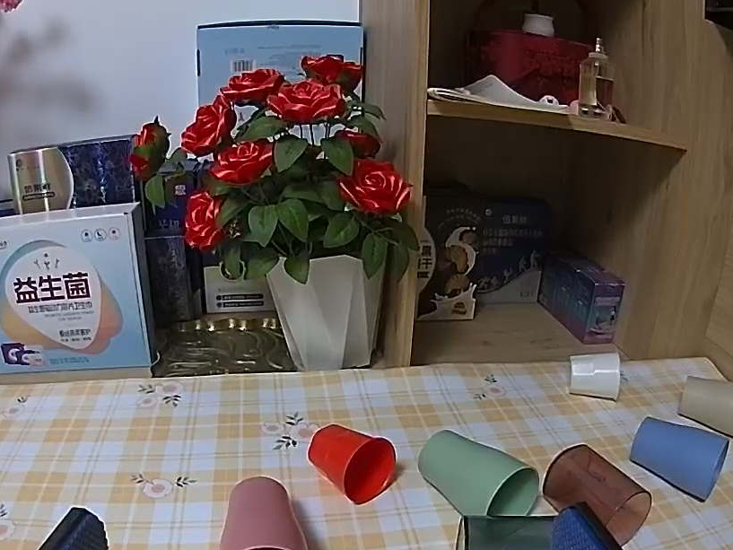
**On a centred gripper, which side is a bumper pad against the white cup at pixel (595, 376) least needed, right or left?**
left

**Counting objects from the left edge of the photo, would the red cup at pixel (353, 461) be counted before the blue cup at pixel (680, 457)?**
yes

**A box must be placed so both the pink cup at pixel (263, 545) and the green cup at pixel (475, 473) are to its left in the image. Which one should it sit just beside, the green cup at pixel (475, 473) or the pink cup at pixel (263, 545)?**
the green cup

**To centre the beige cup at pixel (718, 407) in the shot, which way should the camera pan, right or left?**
right

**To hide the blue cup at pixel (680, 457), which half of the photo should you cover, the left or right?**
right

